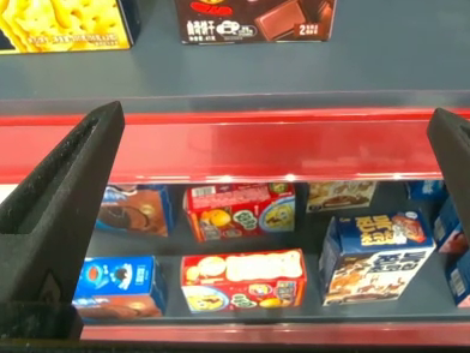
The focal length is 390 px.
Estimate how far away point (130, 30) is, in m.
0.23
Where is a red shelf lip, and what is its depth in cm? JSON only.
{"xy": [333, 143], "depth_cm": 20.8}
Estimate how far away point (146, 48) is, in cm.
23.7
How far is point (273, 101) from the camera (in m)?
0.21
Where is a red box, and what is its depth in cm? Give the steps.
Pixel: (251, 280)
Edge pixels: (181, 285), (306, 277)
Size in pixels = sqrt((306 - 181)^2 + (285 - 277)^2) = 125 px
Actual size: about 15.5 cm
Depth = focal length * actual size / size in pixels = 390 * 15.5 / 125 = 48.4 cm
